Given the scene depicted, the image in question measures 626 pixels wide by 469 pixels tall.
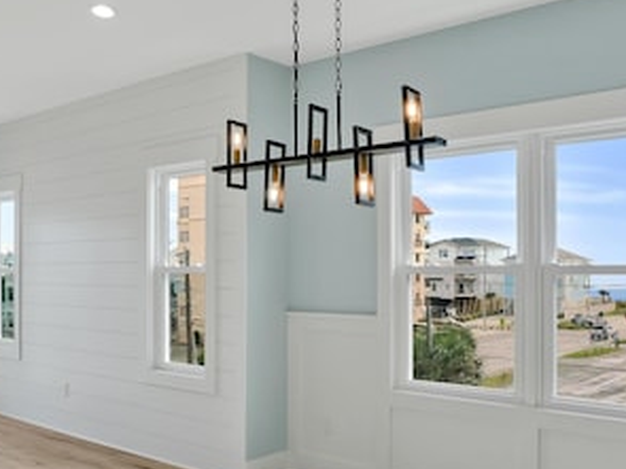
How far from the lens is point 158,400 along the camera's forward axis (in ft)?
17.5

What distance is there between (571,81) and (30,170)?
15.1 feet

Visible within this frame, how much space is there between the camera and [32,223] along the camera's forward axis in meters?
6.46

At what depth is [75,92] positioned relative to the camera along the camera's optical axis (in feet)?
19.4

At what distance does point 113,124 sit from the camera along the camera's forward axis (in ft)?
19.0

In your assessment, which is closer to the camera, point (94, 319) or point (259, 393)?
point (259, 393)

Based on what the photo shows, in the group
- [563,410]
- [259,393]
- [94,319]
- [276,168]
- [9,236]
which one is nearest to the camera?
[276,168]

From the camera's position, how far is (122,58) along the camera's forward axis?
516 centimetres

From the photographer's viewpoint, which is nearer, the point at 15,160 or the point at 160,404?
the point at 160,404

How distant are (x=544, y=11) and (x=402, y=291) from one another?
177 centimetres

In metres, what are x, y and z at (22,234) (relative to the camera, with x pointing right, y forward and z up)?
(-2.78, 6.55, 0.01)

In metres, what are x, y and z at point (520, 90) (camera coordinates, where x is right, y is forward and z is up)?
(1.12, 4.40, 0.79)

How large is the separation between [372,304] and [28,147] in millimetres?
3747

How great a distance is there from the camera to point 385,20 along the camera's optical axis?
179 inches

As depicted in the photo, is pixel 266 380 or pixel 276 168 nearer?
pixel 276 168

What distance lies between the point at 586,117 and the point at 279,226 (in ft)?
6.59

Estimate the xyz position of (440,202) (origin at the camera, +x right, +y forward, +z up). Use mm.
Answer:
(765, 4801, 189)

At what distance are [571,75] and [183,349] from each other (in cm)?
310

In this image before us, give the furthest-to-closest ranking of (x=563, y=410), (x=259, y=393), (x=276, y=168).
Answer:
(x=259, y=393)
(x=563, y=410)
(x=276, y=168)

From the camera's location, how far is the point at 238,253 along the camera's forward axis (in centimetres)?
494

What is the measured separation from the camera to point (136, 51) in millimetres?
5031

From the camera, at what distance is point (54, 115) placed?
20.8 ft

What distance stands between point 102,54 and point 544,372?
3564mm
